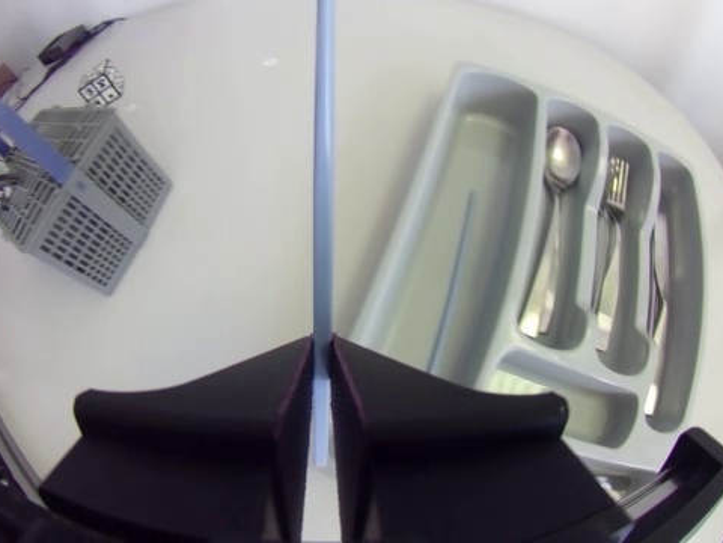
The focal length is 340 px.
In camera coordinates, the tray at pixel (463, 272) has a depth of 26.0 cm.
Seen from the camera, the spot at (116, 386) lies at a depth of 24.6 cm.
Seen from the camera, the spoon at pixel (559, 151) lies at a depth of 26.8 cm.
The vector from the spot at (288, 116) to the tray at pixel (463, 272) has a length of 24.4 cm.
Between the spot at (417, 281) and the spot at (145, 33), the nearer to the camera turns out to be the spot at (417, 281).
